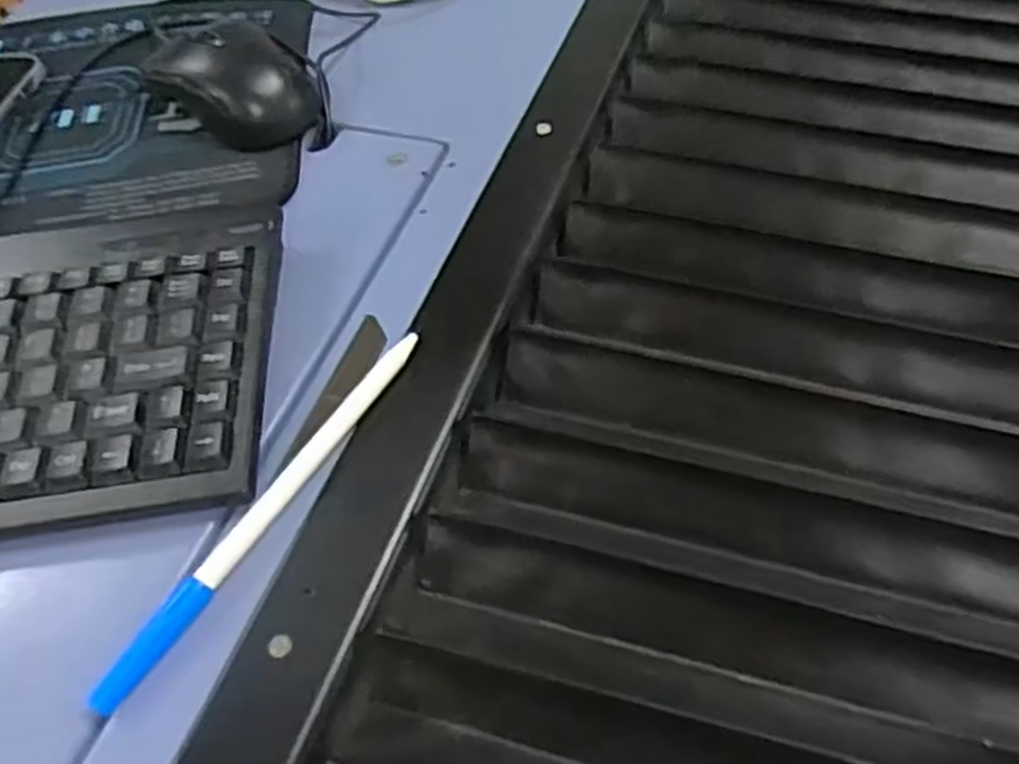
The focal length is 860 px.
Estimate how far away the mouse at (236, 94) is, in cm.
46.4
